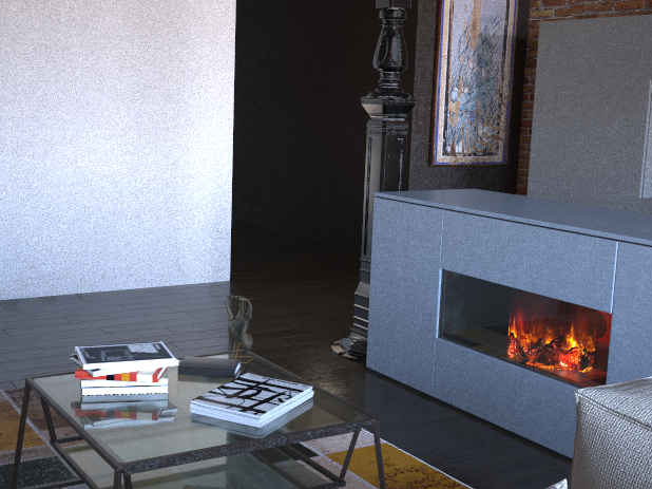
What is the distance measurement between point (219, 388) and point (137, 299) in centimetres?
318

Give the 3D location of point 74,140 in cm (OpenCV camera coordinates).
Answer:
(-154, -63, 564)

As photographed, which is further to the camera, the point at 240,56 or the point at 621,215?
the point at 240,56

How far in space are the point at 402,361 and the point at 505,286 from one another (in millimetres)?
734

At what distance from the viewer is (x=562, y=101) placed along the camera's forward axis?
6356mm

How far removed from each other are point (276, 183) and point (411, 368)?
481 centimetres

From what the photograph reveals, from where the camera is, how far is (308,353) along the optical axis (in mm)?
4667

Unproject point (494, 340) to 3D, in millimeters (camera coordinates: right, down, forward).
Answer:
(659, 378, 3722)

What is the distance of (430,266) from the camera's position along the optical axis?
157 inches

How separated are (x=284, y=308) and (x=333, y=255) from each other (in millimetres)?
2022

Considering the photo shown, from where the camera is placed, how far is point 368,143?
460cm

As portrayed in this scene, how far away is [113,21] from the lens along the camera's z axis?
223 inches

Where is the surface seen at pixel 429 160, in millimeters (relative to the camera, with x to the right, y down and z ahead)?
(784, -639, 7159)

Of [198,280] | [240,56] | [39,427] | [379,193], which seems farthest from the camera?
[240,56]

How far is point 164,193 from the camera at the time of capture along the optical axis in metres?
6.02

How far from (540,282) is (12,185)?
335cm

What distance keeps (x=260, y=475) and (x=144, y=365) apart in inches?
18.0

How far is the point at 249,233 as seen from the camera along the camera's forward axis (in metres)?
8.55

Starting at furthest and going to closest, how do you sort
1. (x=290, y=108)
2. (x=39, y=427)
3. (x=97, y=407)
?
1. (x=290, y=108)
2. (x=39, y=427)
3. (x=97, y=407)

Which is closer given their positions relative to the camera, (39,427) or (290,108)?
(39,427)

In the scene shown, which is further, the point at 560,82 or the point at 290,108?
the point at 290,108

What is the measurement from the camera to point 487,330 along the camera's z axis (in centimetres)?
375

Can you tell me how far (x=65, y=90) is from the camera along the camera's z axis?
18.2 ft
